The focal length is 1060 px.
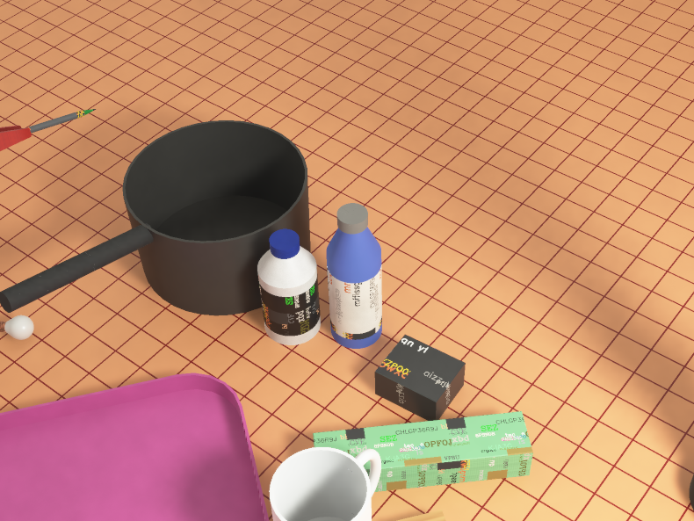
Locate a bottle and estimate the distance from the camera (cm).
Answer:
(289, 290), 107.1 cm

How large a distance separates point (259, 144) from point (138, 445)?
380 mm

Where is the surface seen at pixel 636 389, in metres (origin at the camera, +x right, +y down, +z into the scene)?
(0.293, 0.131, 1.079)

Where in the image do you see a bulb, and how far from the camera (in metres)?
(16, 327), 1.131 metres

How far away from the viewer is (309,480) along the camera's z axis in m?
0.936

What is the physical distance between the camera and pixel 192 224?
1.262 m

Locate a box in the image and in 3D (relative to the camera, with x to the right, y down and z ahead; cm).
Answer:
(440, 450), at (8.7, 17.6, 98.8)

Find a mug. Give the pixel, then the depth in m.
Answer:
(324, 487), 0.947 m

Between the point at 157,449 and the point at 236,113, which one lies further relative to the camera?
the point at 236,113

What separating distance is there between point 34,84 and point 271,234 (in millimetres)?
555

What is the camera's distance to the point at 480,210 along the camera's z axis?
127.0 centimetres

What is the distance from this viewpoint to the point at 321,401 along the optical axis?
1.080 m

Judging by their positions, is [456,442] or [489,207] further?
[489,207]

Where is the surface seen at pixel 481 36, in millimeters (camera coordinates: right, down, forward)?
(193, -320, 1522)

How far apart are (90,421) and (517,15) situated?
0.875m

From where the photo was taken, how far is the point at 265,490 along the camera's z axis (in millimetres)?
1009

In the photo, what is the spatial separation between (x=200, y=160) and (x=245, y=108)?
0.195m

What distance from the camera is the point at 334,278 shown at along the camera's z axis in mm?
1062

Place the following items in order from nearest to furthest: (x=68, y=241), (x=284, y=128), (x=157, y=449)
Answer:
(x=157, y=449) → (x=68, y=241) → (x=284, y=128)

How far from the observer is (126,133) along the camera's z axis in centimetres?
139.3

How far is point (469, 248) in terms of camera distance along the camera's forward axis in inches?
48.28
